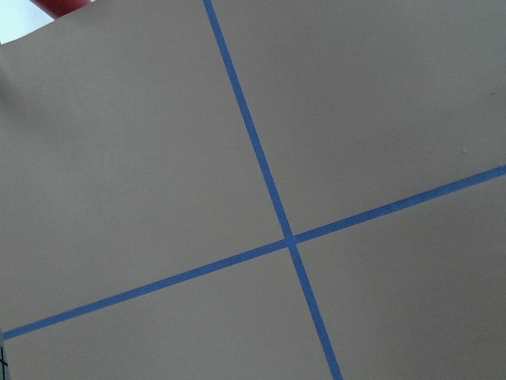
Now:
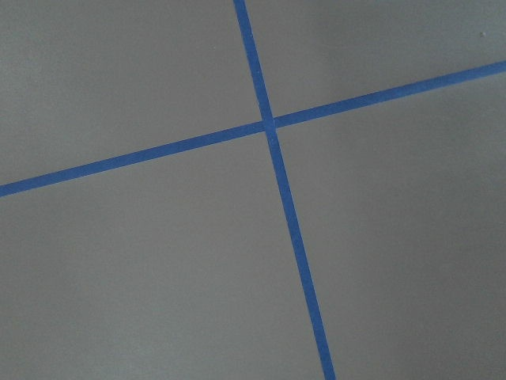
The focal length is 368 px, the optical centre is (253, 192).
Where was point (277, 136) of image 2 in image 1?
[297, 250]
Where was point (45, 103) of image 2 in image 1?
[122, 237]
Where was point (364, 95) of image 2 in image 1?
[367, 211]
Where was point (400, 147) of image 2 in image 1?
[404, 252]
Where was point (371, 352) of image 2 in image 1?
out of view
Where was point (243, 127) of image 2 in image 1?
[270, 245]
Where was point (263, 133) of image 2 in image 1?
[286, 249]
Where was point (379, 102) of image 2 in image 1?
[380, 216]
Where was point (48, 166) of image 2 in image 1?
[126, 286]
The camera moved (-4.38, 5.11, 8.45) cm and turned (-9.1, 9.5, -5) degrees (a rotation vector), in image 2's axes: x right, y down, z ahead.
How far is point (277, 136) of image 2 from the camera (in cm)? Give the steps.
In image 1: (297, 250)
Lens distortion: small
With the camera's turn undone = (297, 250) rotated by (9.1, -9.5, 5) degrees = (233, 192)
Parallax in y = 192 − 136 = 56 px
Pixels from centre = 192 − 192 = 0 px
Depth = (focal length × move down − pixels from centre × move ahead) / parallax = (368 × 5.11 − 0 × 8.45) / 56 = (1880.48 − 0) / 56 = 1880.48 / 56 = 33.6 cm
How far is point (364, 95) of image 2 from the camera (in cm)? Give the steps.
In image 1: (367, 211)
Lens distortion: small
With the camera's turn undone = (367, 211) rotated by (9.1, -9.5, 5) degrees = (304, 160)
Parallax in y = 160 − 95 = 65 px
Pixels from centre = 160 − 192 = -32 px
Depth = (focal length × move down − pixels from centre × move ahead) / parallax = (368 × 5.11 − (-32) × 8.45) / 65 = (1880.48 − (-270.4)) / 65 = 2150.88 / 65 = 33.1 cm
